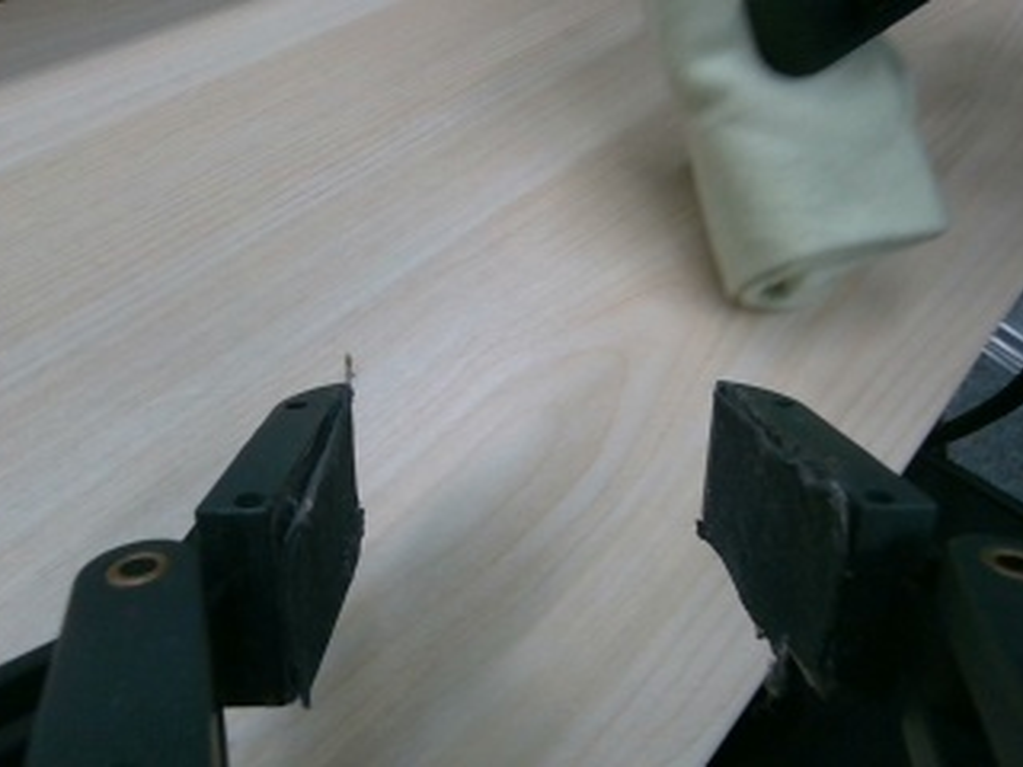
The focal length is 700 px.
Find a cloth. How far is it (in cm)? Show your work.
Pixel: (816, 183)
Endpoints: (693, 162), (912, 105)
Span in the image = √((912 − 693)² + (162 − 105)²) = 226 px
Actual span ≈ 5.0 cm
Depth = focal length × actual span / span in the image = 700 × 5.0 / 226 = 15.5 cm
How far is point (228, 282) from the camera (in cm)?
15.3
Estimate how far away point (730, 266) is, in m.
0.167
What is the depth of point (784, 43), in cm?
15.0
